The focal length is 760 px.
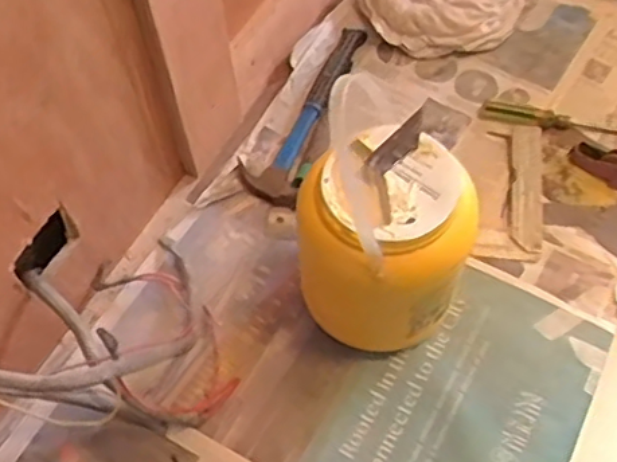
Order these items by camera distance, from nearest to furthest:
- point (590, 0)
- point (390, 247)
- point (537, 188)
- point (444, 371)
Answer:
point (390, 247)
point (444, 371)
point (537, 188)
point (590, 0)

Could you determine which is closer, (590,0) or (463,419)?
(463,419)

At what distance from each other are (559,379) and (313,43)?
495 millimetres

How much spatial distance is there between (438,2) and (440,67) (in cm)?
8.2

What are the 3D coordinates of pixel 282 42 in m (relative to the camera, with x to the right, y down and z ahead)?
(-0.031, -0.228, 0.920)

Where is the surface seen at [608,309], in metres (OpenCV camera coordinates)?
(0.298, 0.078, 0.749)

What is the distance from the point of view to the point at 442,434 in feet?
2.329

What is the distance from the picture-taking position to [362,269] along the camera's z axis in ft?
2.006

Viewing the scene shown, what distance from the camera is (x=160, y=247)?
2.744ft

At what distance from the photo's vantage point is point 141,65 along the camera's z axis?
28.50 inches

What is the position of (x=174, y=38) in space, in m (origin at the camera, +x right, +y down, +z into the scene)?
(-0.129, -0.185, 0.732)

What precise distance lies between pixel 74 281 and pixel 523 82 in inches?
21.57

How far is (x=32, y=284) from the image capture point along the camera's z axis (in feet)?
2.345

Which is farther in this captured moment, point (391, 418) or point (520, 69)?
point (520, 69)

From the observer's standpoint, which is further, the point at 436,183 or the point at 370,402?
the point at 370,402

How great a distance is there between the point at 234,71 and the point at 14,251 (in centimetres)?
32.1

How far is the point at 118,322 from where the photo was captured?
819mm

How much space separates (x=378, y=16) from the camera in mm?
937

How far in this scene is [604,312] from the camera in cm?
74.8

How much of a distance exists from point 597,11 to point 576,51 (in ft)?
0.194

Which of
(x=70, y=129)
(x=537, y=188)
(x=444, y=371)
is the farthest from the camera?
(x=537, y=188)

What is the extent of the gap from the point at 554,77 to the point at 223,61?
382 mm

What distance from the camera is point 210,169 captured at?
0.925 metres
